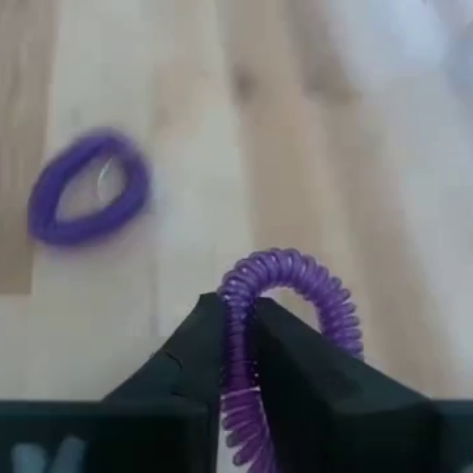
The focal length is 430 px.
For alignment with the purple coiled spring keychain at x=276, y=268, what lateral step should the arm take? Give it in cm. Return JSON. Use signs: + is right.
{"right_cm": 0.9}
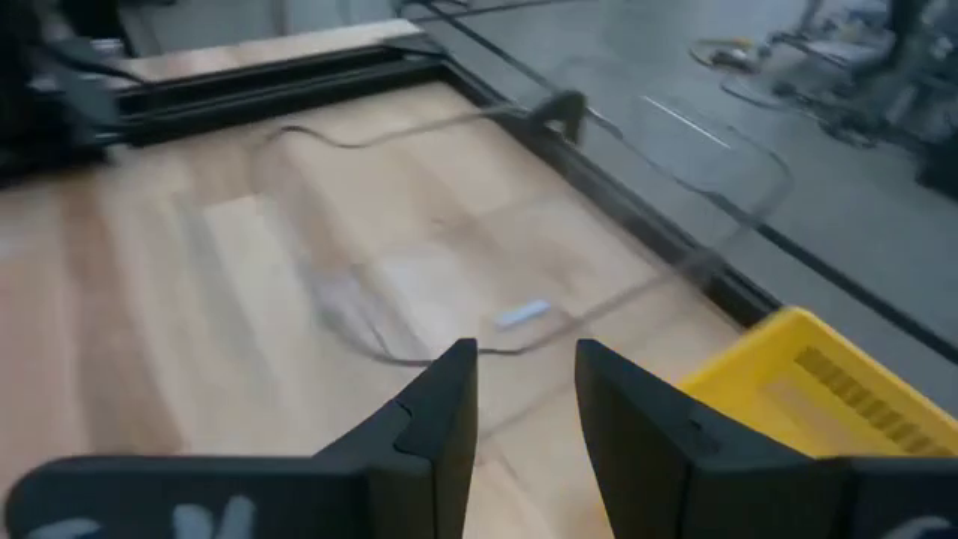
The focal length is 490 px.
For alignment with the yellow tray at x=794, y=381, what lateral step should the arm take? Give it in cm. Return JSON. Count right as positive.
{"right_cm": 16.1}
